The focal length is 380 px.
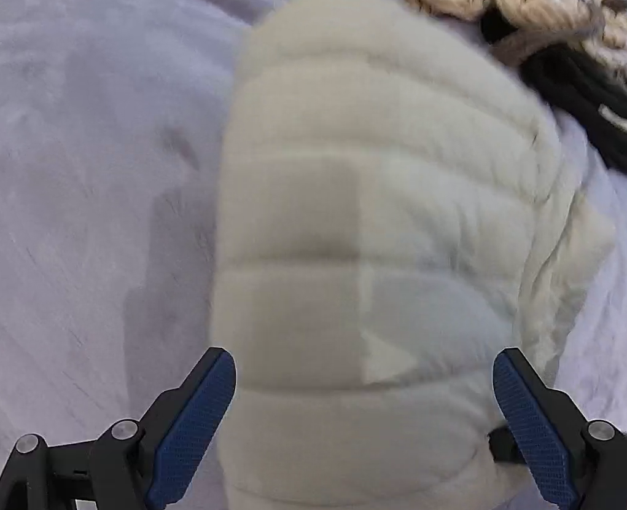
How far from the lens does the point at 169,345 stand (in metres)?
0.176

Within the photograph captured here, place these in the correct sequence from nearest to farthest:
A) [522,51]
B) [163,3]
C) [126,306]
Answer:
[126,306], [163,3], [522,51]

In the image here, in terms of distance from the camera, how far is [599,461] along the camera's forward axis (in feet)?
0.172

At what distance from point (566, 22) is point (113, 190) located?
22.83 inches

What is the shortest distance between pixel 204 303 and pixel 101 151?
118 millimetres

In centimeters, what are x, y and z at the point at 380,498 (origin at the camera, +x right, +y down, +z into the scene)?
(2.5, 10.2, 13.4)

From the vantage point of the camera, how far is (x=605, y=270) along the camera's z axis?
13.53 inches

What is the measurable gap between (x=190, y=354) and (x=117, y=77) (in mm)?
204

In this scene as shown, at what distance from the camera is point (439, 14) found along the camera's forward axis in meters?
0.467

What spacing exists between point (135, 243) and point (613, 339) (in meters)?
0.438

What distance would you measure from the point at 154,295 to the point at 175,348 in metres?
0.029

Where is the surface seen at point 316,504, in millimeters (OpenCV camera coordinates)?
(-2, 100, 129)

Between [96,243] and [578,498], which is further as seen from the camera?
[96,243]

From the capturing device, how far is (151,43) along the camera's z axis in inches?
10.10

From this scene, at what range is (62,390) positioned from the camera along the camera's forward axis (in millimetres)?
148

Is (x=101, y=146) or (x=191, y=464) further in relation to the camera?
(x=101, y=146)

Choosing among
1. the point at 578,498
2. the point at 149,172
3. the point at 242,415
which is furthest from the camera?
the point at 149,172

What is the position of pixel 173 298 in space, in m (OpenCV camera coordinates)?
(-0.073, 0.022, 0.186)

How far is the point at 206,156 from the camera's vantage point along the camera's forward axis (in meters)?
0.230

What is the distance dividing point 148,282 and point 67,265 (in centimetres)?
4.8

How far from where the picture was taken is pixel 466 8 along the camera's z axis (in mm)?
454

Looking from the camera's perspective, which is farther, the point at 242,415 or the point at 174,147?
the point at 174,147

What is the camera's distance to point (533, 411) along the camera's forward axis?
0.076 m
